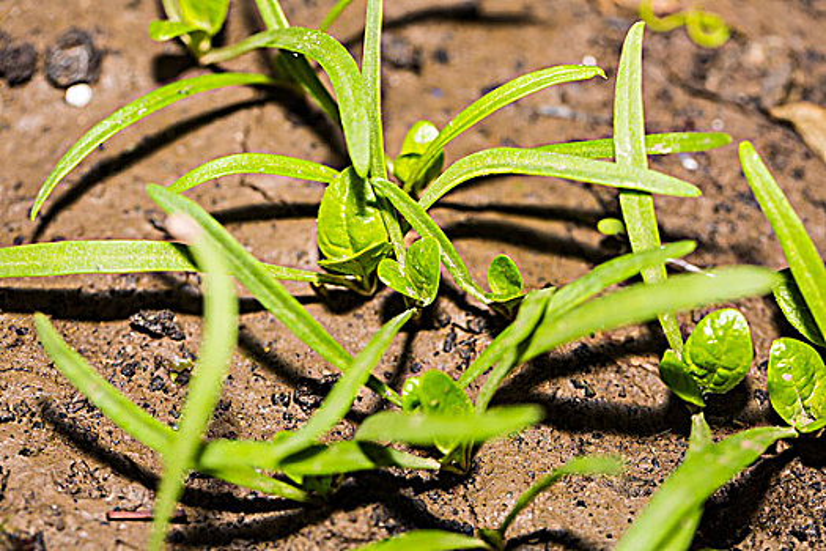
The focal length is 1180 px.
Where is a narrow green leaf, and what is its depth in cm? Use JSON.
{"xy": [636, 158], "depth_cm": 13.8}
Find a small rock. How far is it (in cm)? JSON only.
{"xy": [73, 59], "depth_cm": 16.5}
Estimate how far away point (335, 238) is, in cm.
14.0
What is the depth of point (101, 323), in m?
0.144
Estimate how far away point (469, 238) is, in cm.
15.5
